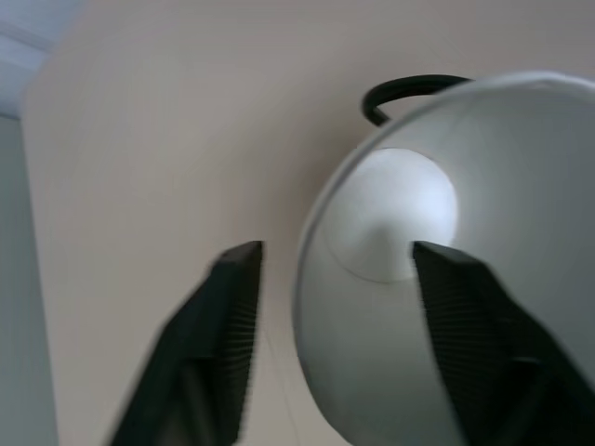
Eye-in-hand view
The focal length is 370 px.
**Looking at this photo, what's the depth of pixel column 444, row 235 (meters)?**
around 0.148 m

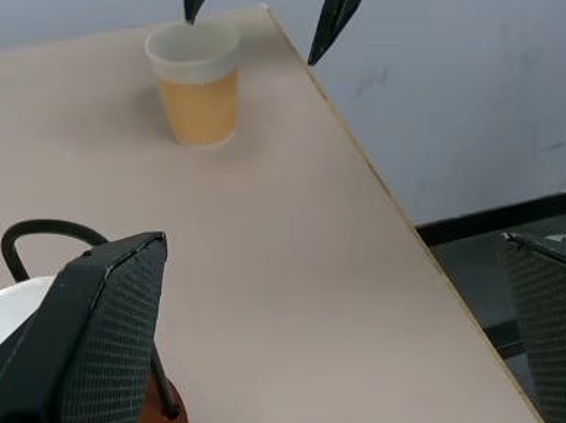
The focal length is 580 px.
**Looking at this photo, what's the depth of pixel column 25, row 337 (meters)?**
around 0.066 m

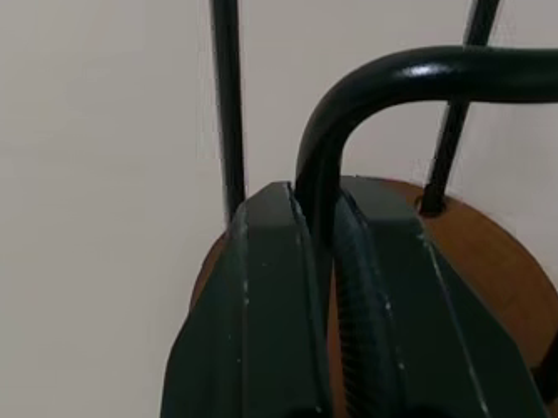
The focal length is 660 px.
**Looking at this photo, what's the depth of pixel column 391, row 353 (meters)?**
around 0.066 m

